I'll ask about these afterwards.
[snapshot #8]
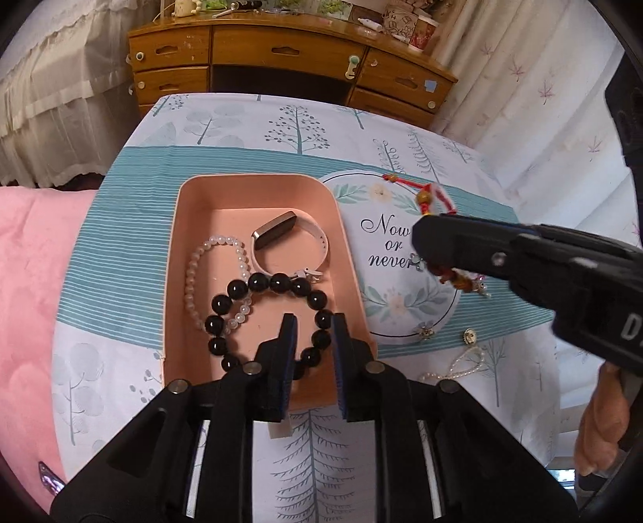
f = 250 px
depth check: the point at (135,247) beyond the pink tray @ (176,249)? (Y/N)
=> Y
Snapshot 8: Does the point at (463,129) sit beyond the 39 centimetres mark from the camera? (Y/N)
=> Y
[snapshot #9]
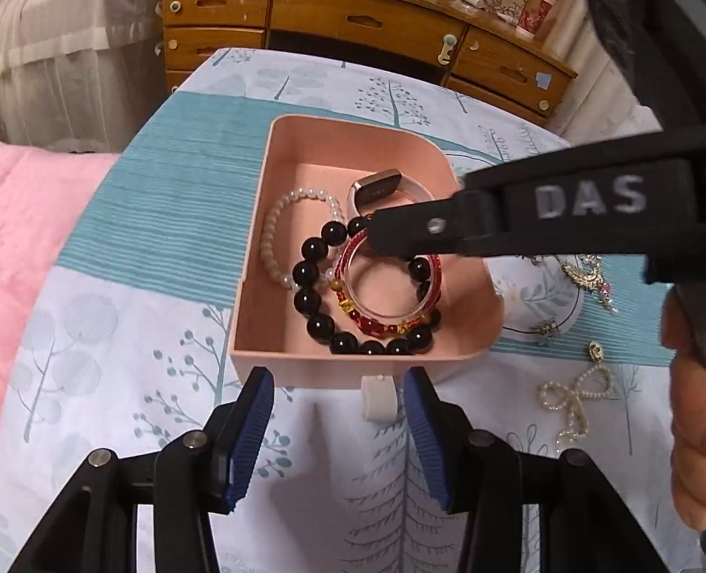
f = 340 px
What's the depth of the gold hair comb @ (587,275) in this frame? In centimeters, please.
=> 27 centimetres
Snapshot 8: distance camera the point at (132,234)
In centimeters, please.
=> 19 centimetres
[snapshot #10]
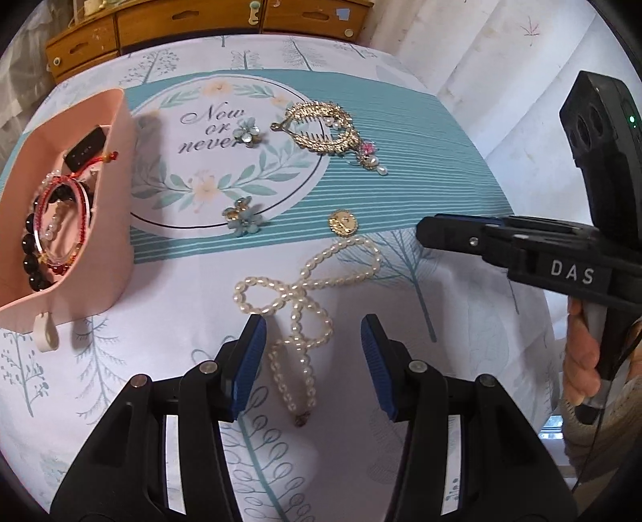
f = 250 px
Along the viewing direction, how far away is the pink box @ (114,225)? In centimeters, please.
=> 10 centimetres
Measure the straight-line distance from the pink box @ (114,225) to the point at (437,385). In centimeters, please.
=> 16 centimetres
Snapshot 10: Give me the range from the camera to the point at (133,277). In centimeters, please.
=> 12 centimetres
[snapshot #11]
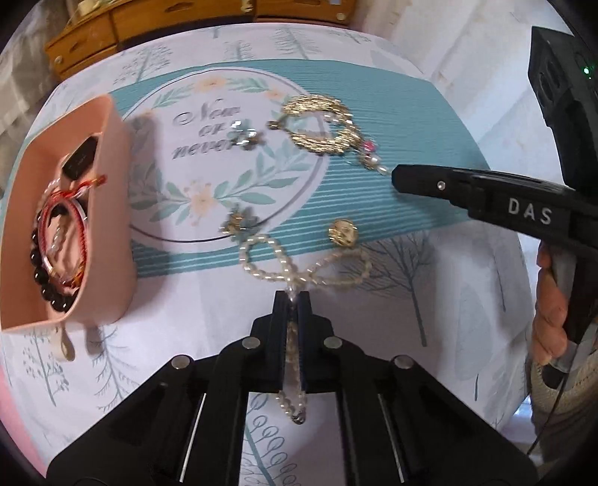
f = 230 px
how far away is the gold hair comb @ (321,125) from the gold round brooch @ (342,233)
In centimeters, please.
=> 10 centimetres
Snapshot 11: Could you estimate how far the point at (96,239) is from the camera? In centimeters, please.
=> 8 centimetres
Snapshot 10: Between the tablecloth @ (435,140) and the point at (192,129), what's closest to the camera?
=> the point at (192,129)
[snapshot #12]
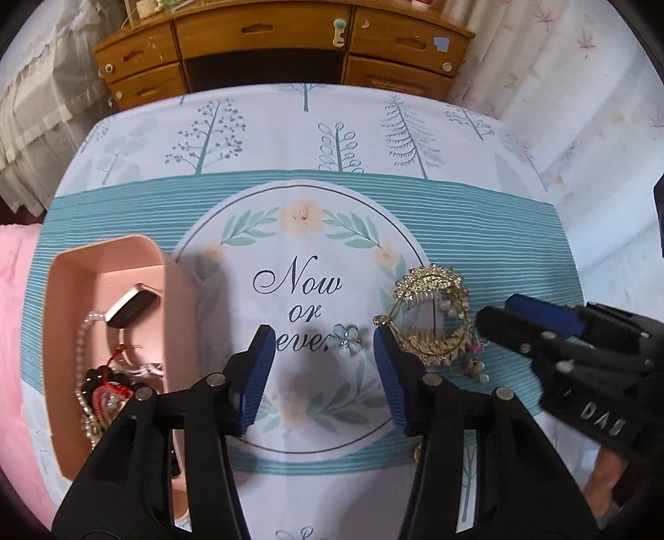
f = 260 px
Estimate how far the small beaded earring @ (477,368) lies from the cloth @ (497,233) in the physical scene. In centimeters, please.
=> 13 centimetres
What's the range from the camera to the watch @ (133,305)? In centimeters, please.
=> 13 centimetres
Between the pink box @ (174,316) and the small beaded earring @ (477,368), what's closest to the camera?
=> the pink box
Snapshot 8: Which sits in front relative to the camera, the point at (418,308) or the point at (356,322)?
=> the point at (356,322)
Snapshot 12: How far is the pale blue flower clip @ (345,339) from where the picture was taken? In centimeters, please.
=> 16 centimetres
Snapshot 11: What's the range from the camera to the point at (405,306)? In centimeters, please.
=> 14 centimetres
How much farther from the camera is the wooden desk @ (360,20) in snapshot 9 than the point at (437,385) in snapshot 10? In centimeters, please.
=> 59 centimetres
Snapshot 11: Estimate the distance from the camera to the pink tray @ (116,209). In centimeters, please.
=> 11 centimetres
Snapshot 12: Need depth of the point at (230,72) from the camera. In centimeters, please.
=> 58 centimetres
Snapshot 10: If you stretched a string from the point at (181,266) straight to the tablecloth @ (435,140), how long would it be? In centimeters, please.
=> 28 centimetres
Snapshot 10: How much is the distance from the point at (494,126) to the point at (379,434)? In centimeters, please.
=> 50 centimetres
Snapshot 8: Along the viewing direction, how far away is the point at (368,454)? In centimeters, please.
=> 15 centimetres
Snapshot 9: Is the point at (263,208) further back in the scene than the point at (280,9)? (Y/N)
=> N
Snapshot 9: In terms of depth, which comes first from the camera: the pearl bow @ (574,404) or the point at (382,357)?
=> the point at (382,357)
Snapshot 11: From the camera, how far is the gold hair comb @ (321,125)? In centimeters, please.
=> 18 centimetres
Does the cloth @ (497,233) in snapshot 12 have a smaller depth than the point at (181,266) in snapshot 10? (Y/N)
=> N
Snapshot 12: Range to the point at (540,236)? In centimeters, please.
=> 21 centimetres
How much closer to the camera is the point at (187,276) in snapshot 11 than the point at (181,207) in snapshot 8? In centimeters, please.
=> 4 centimetres
